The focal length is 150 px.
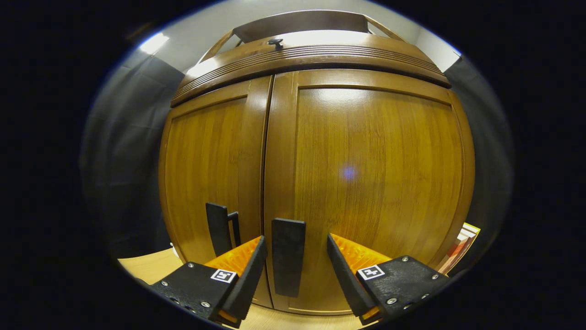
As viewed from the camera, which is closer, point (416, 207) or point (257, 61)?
point (416, 207)

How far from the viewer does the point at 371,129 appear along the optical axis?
0.445 ft

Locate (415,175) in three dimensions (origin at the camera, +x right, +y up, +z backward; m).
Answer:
(0.133, -0.008, -0.120)

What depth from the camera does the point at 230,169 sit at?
0.592ft

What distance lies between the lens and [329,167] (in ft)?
0.48

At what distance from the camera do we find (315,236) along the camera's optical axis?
14.8 cm

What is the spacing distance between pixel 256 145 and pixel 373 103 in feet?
0.49

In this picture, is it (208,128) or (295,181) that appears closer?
(295,181)

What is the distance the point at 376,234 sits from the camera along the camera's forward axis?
0.425 feet

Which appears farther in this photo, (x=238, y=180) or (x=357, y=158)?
(x=238, y=180)

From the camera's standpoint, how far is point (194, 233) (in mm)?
203

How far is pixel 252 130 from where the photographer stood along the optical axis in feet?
0.56

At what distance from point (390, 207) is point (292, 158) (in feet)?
0.40

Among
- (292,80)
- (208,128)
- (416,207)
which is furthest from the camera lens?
(208,128)

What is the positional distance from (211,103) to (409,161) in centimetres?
29.4

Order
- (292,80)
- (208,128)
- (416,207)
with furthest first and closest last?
(208,128), (292,80), (416,207)

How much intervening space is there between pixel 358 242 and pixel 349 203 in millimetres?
56

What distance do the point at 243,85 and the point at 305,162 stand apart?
16.2 cm

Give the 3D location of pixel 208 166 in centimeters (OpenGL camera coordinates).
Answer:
(-12.5, 0.4, -19.1)

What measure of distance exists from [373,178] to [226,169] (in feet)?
0.58

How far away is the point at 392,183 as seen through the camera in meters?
0.13

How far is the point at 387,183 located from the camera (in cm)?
13.0

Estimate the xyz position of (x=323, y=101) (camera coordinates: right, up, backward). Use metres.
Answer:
(0.034, 0.086, -0.150)
